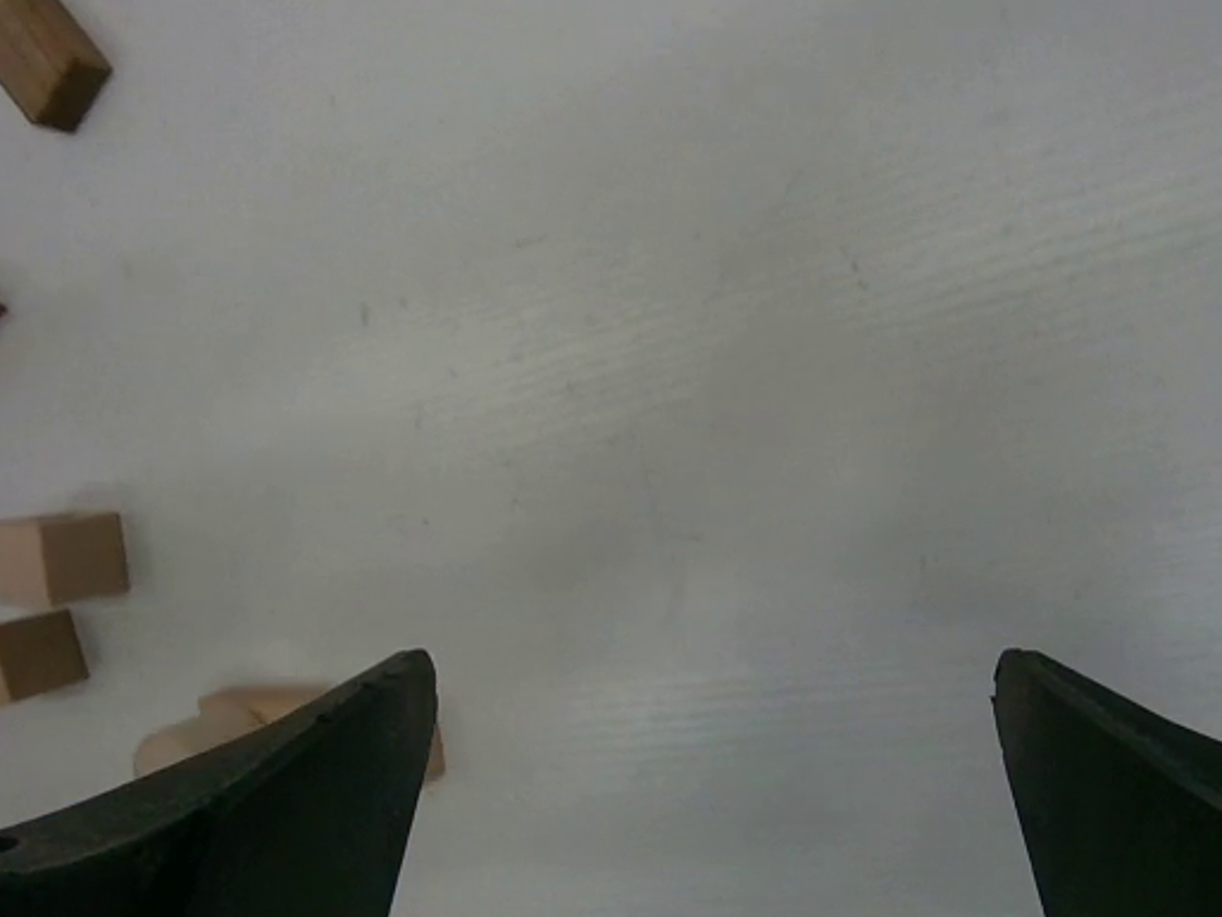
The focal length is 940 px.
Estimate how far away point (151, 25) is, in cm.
29.9
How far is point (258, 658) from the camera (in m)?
0.325
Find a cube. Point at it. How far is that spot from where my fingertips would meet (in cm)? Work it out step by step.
Where the fingertips would meet: pixel (720, 651), depth ≈ 14.9 cm
Cube: pixel (46, 560), depth ≈ 31.3 cm
Ahead = object depth - fingertip depth = 31.3 - 14.9 = 16.4 cm
Right of the fingertips ≈ -22.9 cm
Down from the fingertips ≈ -1.0 cm
Total distance = √(ahead² + right² + down²) = √(16.4² + (-22.9)² + (-1.0)²) = 28.2 cm
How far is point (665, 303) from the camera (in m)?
0.255
